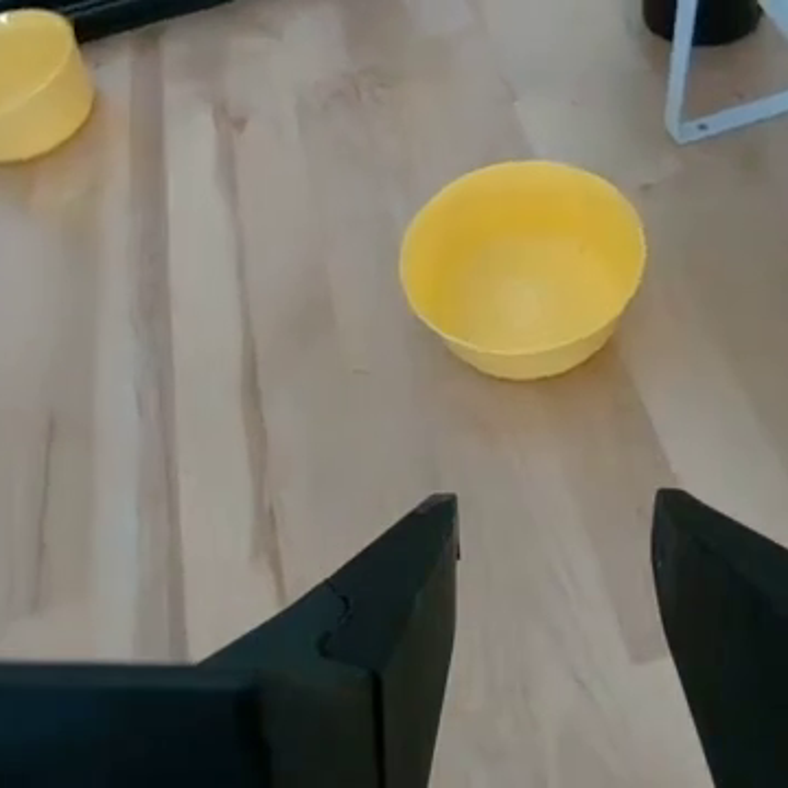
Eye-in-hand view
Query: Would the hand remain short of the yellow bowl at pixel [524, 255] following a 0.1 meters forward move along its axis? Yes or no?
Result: Yes
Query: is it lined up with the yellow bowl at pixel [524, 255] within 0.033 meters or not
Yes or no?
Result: Yes
